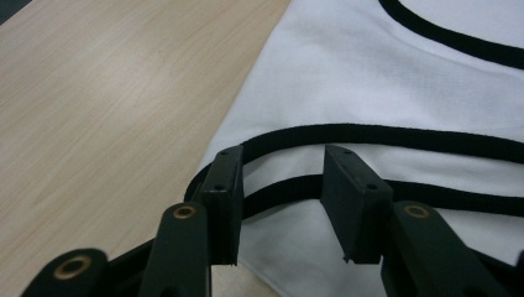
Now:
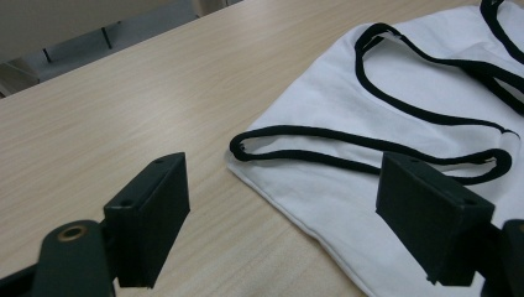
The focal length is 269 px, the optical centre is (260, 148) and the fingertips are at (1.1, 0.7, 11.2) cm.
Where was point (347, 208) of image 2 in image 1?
out of view
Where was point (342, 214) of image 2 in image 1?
out of view
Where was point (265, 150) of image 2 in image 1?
[251, 187]
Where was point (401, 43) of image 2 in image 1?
out of view
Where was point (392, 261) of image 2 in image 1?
out of view
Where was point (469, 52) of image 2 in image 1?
out of view
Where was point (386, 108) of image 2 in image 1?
[449, 59]
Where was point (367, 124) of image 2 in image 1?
[419, 99]
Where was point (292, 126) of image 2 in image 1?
[287, 131]
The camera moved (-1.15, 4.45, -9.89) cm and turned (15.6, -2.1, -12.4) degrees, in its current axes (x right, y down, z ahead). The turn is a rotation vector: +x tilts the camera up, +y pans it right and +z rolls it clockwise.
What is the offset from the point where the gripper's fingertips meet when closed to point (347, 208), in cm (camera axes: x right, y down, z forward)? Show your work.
Same point in image 1: out of view, so can't triangulate
Depth by eye ≈ 16.6 cm
Right of the camera = (x - centre x) * depth / focal length = (347 - 260) * 16.6 / 269 = 5.4 cm
Down from the camera = (y - centre y) * depth / focal length = (208 - 148) * 16.6 / 269 = 3.7 cm
From the fingertips = (right, down, depth) - fingertips = (5.4, 3.7, 16.6) - (1.1, 0.7, 11.2) = (4.3, 3.0, 5.4) cm
Would the fingertips close on that exact spot? no
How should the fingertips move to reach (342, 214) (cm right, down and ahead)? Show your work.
Same point in image 1: out of view, so can't triangulate
Depth by eye ≈ 16.4 cm
Right of the camera = (x - centre x) * depth / focal length = (342 - 260) * 16.4 / 269 = 5.0 cm
Down from the camera = (y - centre y) * depth / focal length = (214 - 148) * 16.4 / 269 = 4.0 cm
From the fingertips = (right, down, depth) - fingertips = (5.0, 4.0, 16.4) - (1.1, 0.7, 11.2) = (3.9, 3.3, 5.2) cm
Would the fingertips close on that exact spot? no
